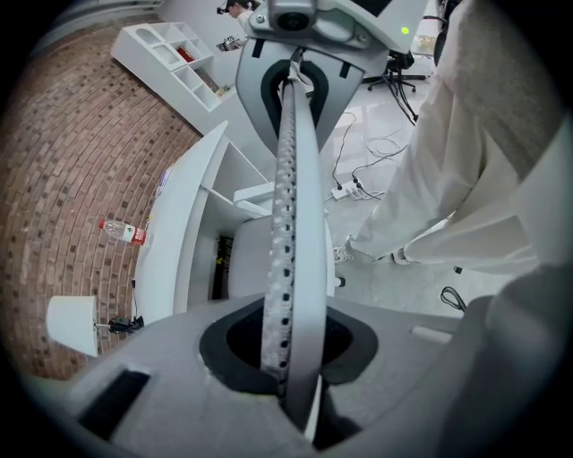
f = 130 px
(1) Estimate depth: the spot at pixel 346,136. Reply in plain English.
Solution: The camera sees the spot at pixel 346,136 at a depth of 42.6 inches.
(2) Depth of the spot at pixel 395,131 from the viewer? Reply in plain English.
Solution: In camera coordinates, the spot at pixel 395,131 has a depth of 34.7 inches.
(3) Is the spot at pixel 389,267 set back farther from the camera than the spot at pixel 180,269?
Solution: yes
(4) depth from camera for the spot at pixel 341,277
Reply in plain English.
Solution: Along the camera's viewing axis, the spot at pixel 341,277 is 28.9 inches out.
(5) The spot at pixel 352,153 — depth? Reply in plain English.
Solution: From the viewpoint of this photo, the spot at pixel 352,153 is 39.4 inches away.
